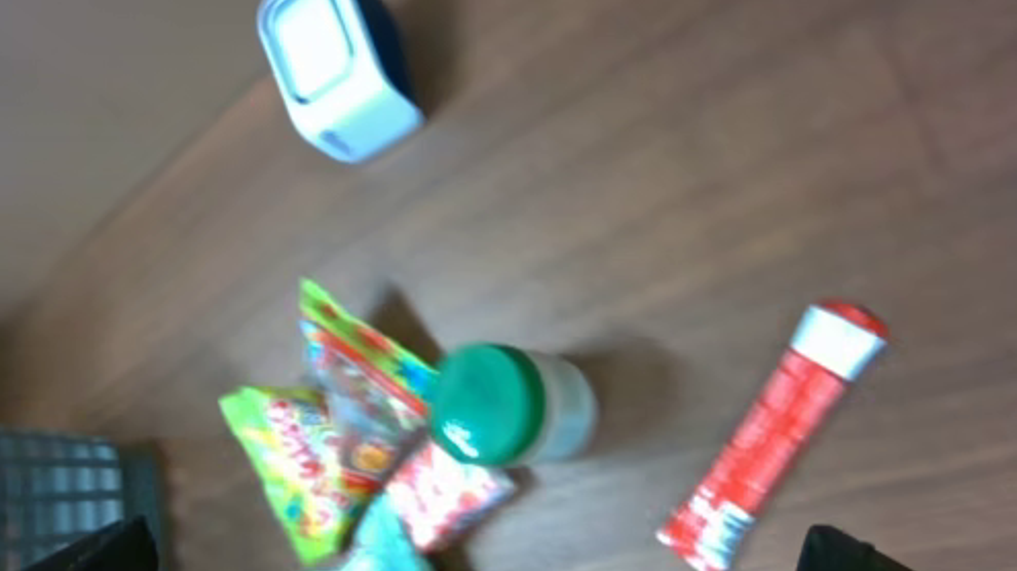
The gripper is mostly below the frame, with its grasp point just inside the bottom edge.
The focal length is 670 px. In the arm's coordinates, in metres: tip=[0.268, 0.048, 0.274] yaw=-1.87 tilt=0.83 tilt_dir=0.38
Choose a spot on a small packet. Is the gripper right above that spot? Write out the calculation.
Small packet: at (442, 489)
Spot straight below the gripper: (808, 471)
Error right in the picture ≈ -0.207 m
Error up in the picture ≈ -0.017 m
Picture right, in the arm's axes = (cos(yaw), sin(yaw)) = (cos(-1.87), sin(-1.87)) = (-0.295, -0.956)
Picture up, in the arm's axes = (-sin(yaw), cos(yaw)) = (0.956, -0.295)
Move = error right * picture right + error up * picture up = -0.207 * (-0.295, -0.956) + (-0.017) * (0.956, -0.295) = (0.045, 0.203) m
New position = tip + move = (0.268, 0.048) + (0.045, 0.203) = (0.313, 0.251) m
Length of the move = sqrt(0.045^2 + 0.203^2) = 0.208 m
Lined up (within 0.02 m)? 0.208 >= 0.02, so no
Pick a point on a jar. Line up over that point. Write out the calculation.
Jar: at (510, 397)
Spot straight below the gripper: (808, 471)
Error right in the picture ≈ -0.123 m
Error up in the picture ≈ 0.036 m
Picture right, in the arm's axes = (cos(yaw), sin(yaw)) = (cos(-1.87), sin(-1.87)) = (-0.295, -0.956)
Picture up, in the arm's axes = (-sin(yaw), cos(yaw)) = (0.956, -0.295)
Move = error right * picture right + error up * picture up = -0.123 * (-0.295, -0.956) + 0.036 * (0.956, -0.295) = (0.071, 0.107) m
New position = tip + move = (0.268, 0.048) + (0.071, 0.107) = (0.339, 0.155) m
Length of the move = sqrt(0.071^2 + 0.107^2) = 0.128 m
Lined up before the move (within 0.02 m)? 0.128 >= 0.02, so no
